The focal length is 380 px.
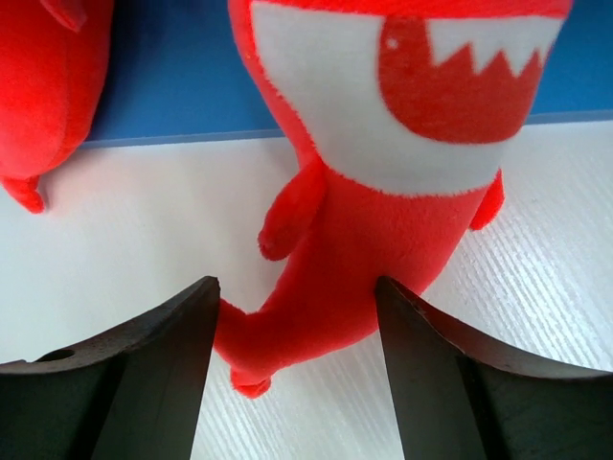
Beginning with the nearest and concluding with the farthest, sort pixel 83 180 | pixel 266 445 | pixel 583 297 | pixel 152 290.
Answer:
pixel 583 297 → pixel 266 445 → pixel 152 290 → pixel 83 180

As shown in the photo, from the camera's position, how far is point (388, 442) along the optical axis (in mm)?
181

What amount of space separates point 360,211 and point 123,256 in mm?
165

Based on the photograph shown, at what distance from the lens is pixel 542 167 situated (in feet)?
0.575

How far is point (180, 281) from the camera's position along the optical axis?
0.714 ft

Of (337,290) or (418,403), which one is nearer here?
(418,403)

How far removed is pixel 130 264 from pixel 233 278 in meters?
0.069

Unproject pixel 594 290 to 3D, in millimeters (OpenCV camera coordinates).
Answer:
(128, 26, 165)

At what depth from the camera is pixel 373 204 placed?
5.13 inches

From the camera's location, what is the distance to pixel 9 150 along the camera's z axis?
0.661ft

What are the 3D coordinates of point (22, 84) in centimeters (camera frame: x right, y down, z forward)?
(-13.3, -6.9, 17.3)

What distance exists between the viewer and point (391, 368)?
126 mm

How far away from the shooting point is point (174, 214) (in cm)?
22.3

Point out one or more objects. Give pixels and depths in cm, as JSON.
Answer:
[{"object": "red fish", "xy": [383, 163], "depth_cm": 12.2}]

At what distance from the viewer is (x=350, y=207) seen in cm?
13.2

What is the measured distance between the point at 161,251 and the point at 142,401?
0.513 ft

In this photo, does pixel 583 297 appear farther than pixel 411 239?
Yes

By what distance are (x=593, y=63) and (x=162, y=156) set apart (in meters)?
0.228
